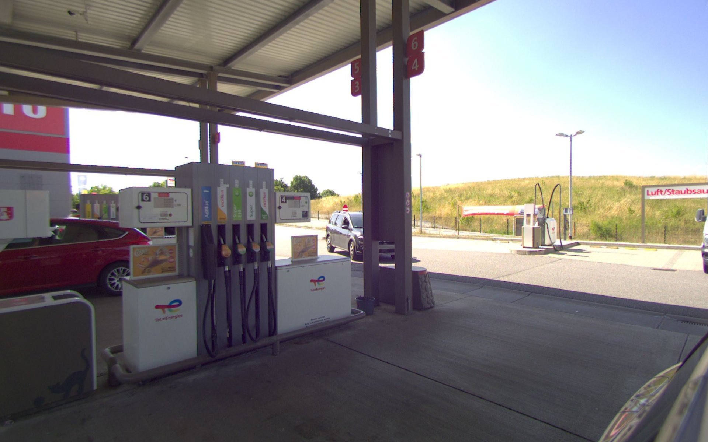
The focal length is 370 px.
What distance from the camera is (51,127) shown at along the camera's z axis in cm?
2364

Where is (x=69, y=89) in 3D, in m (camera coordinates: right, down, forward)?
(-2.55, -1.11, 3.33)

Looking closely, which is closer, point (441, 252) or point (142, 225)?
point (142, 225)

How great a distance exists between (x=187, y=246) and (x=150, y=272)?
1.31 feet

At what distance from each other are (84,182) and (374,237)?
228ft

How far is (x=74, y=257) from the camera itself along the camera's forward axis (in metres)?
6.49

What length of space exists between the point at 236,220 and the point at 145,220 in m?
0.88

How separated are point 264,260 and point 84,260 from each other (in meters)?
4.57

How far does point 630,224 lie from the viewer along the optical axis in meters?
33.3

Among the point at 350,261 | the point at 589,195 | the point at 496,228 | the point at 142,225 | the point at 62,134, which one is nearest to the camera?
the point at 142,225

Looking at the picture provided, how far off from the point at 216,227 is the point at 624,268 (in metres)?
11.1

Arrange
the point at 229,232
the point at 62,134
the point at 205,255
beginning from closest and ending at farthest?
the point at 205,255
the point at 229,232
the point at 62,134

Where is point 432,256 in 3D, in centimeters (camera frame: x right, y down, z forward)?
(295, 136, 1301)

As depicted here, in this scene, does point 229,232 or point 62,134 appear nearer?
point 229,232

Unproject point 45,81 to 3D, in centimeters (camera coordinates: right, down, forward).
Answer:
(-267, -114, 322)

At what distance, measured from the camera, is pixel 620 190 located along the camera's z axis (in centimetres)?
4246

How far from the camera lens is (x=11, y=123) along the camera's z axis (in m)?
22.3

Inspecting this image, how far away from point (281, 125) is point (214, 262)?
2.09 metres

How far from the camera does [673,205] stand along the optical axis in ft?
118

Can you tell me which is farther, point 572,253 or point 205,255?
point 572,253

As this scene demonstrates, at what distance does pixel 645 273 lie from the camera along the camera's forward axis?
9.29 m

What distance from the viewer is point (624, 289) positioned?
7.31 metres

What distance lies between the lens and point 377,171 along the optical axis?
617cm
